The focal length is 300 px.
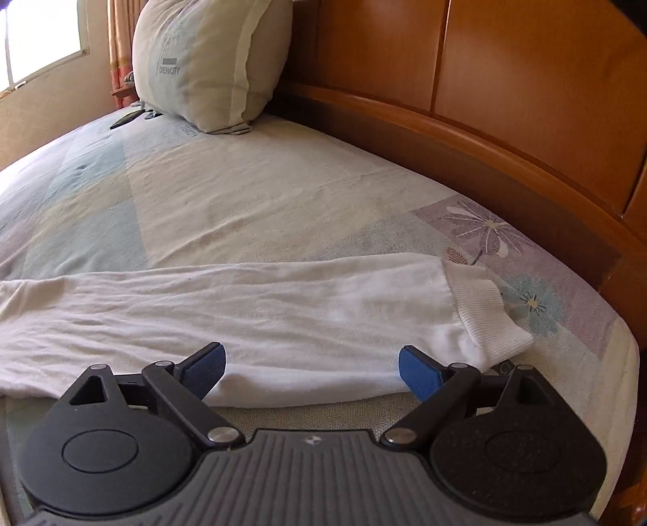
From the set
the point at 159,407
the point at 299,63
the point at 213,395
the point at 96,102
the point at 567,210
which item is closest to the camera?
the point at 159,407

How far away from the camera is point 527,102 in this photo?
0.209 meters

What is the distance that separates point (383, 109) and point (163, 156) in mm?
341

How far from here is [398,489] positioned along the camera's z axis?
0.042m

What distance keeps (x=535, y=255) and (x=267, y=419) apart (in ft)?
0.902

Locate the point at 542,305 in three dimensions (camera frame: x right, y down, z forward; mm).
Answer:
(184, 22, 191)

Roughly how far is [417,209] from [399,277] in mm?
117

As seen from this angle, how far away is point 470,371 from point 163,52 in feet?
2.339

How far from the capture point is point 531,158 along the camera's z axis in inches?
9.15

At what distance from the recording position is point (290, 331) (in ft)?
0.600

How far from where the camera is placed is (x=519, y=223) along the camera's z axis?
0.891ft

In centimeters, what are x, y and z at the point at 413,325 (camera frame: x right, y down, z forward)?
(6.0, 2.8, 17.2)

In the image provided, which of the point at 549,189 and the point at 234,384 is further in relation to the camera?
the point at 549,189

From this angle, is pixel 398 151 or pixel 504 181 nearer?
pixel 504 181

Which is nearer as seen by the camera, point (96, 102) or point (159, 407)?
point (159, 407)

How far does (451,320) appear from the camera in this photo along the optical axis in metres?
0.171

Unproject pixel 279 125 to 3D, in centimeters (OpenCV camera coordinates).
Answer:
(-6.2, -27.6, 49.3)

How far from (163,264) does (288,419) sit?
0.557ft

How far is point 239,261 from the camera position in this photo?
0.759ft

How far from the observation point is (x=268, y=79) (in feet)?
1.443

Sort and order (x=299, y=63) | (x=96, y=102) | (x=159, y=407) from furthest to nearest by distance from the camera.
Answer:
(x=96, y=102) > (x=299, y=63) > (x=159, y=407)

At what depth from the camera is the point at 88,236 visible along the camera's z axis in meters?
0.273

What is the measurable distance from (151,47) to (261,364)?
754 mm
